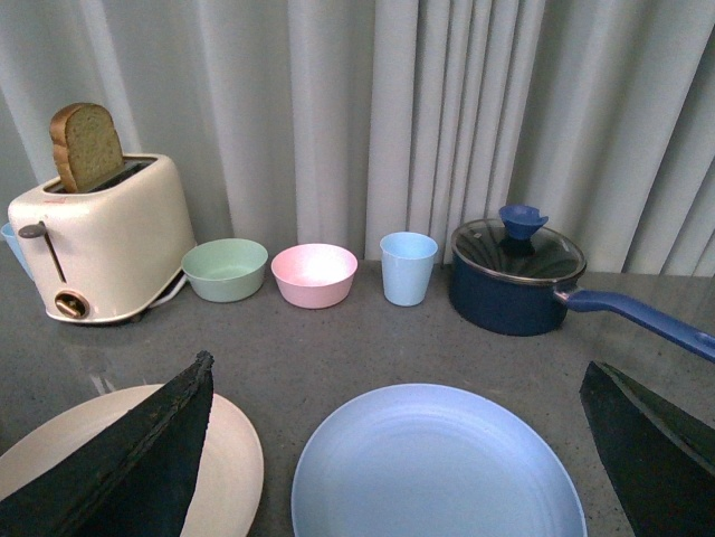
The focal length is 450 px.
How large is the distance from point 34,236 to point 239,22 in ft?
1.14

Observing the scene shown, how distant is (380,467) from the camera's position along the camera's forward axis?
0.39m

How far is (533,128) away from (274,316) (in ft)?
1.45

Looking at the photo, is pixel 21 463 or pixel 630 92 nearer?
pixel 21 463

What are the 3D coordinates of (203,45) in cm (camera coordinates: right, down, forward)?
(-19.2, -28.5, 55.1)

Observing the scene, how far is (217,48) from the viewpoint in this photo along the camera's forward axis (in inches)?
21.78

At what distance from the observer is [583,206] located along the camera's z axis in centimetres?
68.0

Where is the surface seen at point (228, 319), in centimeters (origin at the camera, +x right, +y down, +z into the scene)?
(-16.6, 5.8, 57.0)

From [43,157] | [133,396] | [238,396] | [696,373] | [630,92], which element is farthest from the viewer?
[43,157]

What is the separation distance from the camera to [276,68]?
598mm

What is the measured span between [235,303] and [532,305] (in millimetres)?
378

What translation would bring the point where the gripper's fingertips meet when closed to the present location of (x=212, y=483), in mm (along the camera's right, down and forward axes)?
(-126, 149, 261)

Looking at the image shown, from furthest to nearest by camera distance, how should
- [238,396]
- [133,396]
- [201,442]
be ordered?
1. [238,396]
2. [133,396]
3. [201,442]

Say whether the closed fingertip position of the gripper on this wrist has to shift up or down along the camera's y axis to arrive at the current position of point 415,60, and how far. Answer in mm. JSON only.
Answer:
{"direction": "up", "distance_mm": 287}

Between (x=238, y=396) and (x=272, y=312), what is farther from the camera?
(x=272, y=312)

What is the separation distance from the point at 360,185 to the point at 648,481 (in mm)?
630

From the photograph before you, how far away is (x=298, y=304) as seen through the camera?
59.1cm

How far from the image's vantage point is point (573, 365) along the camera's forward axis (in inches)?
20.06

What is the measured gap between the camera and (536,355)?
1.718 feet

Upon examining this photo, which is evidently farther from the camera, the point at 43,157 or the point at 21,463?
the point at 43,157

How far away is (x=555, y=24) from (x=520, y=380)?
1.441ft

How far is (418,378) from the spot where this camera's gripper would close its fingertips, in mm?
402

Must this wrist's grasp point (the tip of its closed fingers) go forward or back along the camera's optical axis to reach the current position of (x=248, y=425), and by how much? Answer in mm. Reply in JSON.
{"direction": "forward", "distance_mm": 287}

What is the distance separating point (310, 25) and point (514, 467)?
52.1cm

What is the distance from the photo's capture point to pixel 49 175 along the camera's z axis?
656mm

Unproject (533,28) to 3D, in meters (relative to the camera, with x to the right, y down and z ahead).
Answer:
(0.209, -0.292, 0.524)

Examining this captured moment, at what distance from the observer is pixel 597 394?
0.313ft
